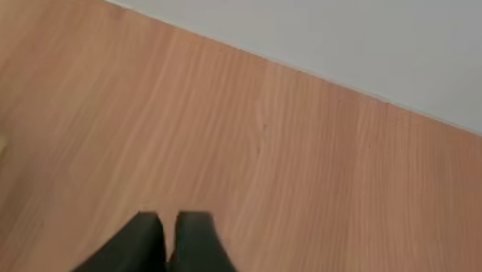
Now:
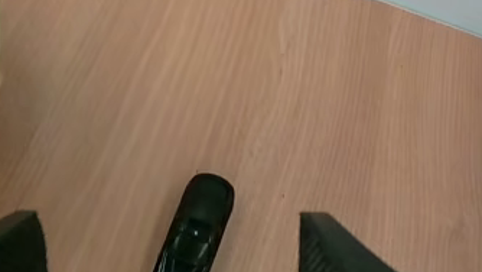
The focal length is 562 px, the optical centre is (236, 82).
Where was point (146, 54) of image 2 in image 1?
[133, 131]
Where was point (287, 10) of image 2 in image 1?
[264, 95]
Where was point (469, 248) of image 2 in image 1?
out of view
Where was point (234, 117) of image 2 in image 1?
[216, 191]
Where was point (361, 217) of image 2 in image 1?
out of view
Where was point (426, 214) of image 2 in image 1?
out of view
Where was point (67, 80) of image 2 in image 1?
[58, 154]
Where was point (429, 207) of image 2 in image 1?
out of view
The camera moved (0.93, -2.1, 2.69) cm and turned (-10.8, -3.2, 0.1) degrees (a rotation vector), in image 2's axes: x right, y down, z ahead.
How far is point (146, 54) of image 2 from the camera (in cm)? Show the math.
In image 1: (133, 131)
Lens distortion: small
Without the rotation = (133, 131) rotated by (10.8, 3.2, -0.1) degrees = (165, 25)
Parallax in y = 25 − 54 = -29 px
Pixels from centre = 25 − 82 = -57 px
Depth = (focal length × move down − pixels from centre × move ahead) ÷ parallax = (562 × (-2.1) − (-57) × 2.69) ÷ (-29) = (-1180.2 − (-153.33)) ÷ (-29) = -1026.87 ÷ (-29) = 35.4 cm
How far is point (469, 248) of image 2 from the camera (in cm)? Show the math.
In image 1: out of view, so can't triangulate
Estimated depth ≈ 34.1 cm
